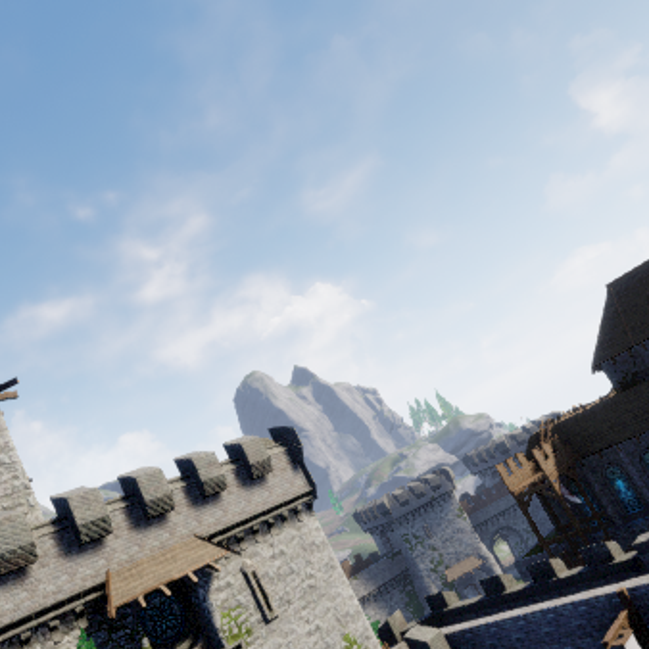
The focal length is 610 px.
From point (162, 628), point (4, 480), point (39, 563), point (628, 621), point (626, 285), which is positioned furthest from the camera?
point (626, 285)

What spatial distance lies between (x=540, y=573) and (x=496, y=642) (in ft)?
15.5

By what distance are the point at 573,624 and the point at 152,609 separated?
58.9 ft

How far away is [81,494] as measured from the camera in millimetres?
21633

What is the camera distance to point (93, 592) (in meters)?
20.5

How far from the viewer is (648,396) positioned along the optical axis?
48263mm

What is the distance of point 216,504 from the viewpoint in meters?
26.1

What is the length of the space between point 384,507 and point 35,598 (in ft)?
206

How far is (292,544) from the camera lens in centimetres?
2821

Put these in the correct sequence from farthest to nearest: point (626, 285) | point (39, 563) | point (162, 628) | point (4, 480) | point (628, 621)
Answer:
point (626, 285) > point (4, 480) > point (628, 621) > point (162, 628) > point (39, 563)

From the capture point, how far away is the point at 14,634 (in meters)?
18.0

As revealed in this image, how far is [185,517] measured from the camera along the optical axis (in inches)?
970

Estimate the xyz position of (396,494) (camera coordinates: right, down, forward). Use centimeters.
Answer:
(907, 2239, 7850)

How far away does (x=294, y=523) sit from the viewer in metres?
29.0

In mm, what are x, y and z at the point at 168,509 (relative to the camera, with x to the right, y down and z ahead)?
(-6476, 7673, 23970)

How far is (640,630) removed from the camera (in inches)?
950

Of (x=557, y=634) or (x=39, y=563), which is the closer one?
(x=39, y=563)

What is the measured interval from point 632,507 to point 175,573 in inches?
1562

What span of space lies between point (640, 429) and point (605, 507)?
7105mm

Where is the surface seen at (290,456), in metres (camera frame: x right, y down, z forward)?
(-1.81, 6.85, 30.72)

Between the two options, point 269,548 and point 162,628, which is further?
point 269,548

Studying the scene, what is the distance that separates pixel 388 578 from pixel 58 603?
63.0 meters
